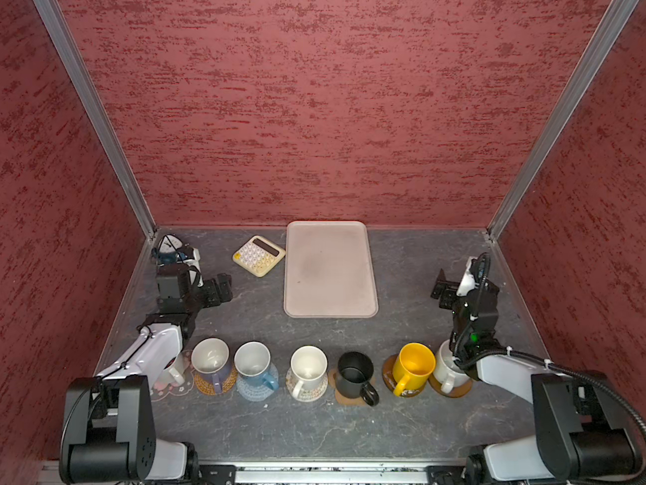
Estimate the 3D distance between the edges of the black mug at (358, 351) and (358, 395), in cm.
10.6
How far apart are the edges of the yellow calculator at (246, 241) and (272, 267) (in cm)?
13.0
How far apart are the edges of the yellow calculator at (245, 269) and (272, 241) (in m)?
0.127
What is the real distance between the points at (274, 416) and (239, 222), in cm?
67.3
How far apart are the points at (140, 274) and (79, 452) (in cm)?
80.7
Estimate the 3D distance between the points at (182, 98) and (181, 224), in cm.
46.9
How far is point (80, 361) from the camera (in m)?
0.911
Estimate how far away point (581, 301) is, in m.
0.882
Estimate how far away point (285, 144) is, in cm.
101.4
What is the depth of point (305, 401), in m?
0.874
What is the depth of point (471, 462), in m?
0.679
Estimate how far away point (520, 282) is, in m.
1.142
